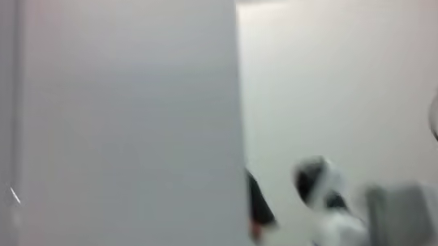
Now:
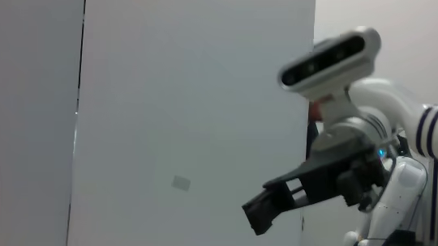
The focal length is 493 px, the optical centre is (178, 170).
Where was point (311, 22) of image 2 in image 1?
[236, 101]
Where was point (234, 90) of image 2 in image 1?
[172, 172]
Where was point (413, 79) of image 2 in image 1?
[335, 129]
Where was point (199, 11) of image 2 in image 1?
[129, 99]
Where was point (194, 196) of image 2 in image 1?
out of view
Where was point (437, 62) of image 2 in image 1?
[355, 111]
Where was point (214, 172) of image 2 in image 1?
out of view
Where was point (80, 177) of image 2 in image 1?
out of view
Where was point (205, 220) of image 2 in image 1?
out of view
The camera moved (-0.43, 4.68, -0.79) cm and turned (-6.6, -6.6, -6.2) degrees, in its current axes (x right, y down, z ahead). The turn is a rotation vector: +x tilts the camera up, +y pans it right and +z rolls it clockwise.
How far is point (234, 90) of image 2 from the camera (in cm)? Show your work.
Match in image 1: (172, 172)
Lens distortion: small
With the camera's turn undone = (172, 172) rotated by (6.6, 6.6, 6.2) degrees = (232, 117)
Shift in y = 117 - 90 = 27 px
Pixels from centre = 117 - 170 = -53 px
Depth = (focal length * move down - pixels from centre * move ahead) / shift = (493 * 4.68 - (-53) * (-0.79)) / 27 = (2307.24 - 41.87) / 27 = 2265.37 / 27 = 83.9 cm
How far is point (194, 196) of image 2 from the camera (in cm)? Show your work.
Match in image 1: out of view, so can't triangulate
Depth: about 83.1 cm
